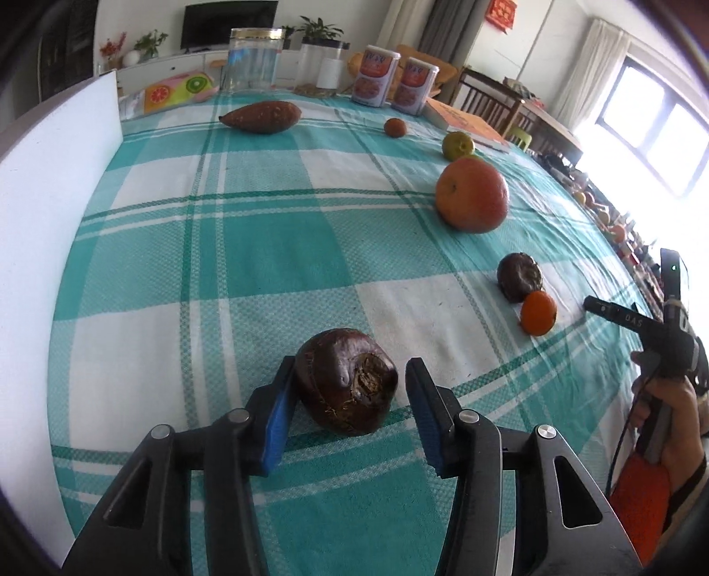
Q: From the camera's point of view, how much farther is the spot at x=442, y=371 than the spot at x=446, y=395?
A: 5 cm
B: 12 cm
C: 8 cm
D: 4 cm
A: A
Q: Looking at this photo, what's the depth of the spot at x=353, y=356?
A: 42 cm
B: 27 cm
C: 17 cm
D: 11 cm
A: D
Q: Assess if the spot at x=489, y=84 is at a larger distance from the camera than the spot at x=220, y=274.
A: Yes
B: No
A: A
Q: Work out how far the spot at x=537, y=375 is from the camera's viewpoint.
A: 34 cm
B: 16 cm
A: B
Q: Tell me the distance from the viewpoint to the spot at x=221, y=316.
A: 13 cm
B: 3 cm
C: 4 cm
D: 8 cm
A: A
